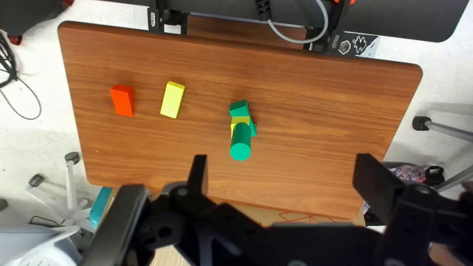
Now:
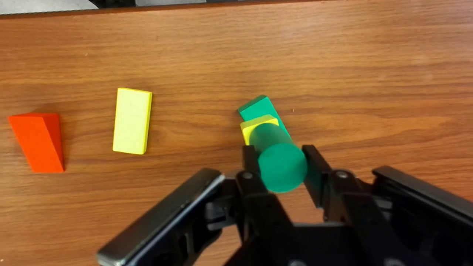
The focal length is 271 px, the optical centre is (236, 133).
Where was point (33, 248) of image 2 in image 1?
[112, 149]
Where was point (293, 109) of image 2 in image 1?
[262, 110]
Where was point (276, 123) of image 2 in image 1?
[247, 122]
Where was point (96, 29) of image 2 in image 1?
[158, 47]
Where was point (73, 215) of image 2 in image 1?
[135, 138]
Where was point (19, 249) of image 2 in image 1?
[106, 148]
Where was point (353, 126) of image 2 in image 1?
[294, 125]
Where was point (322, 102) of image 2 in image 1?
[279, 109]
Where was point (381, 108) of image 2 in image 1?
[312, 119]
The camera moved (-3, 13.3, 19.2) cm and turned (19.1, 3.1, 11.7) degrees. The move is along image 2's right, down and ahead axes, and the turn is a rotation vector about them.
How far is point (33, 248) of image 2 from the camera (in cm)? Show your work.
Same point in image 1: (112, 149)
Lens distortion: small
Corrected for the turn = (112, 149) rotated by (-19.1, -3.1, -11.7) degrees = (97, 277)
Disparity in x = 97 − 33 = 64 px
Pixels from centre = 97 − 236 = -139 px
Depth = (focal length × move right − pixels from centre × move ahead) ÷ disparity = (271 × (-3) − (-139) × 19.2) ÷ 64 = (-813 − (-2668.8)) ÷ 64 = 1855.8 ÷ 64 = 29.0 cm
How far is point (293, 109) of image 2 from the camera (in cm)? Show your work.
Same point in image 1: (262, 110)
Lens distortion: small
Corrected for the turn = (262, 110) rotated by (-19.1, -3.1, -11.7) degrees = (252, 198)
Disparity in y = 198 − 109 = 89 px
Pixels from centre = 198 − 133 = 65 px
Depth = (focal length × move down − pixels from centre × move ahead) ÷ disparity = (271 × 13.3 − 65 × 19.2) ÷ 89 = (3604.3 − 1248) ÷ 89 = 2356.3 ÷ 89 = 26.5 cm
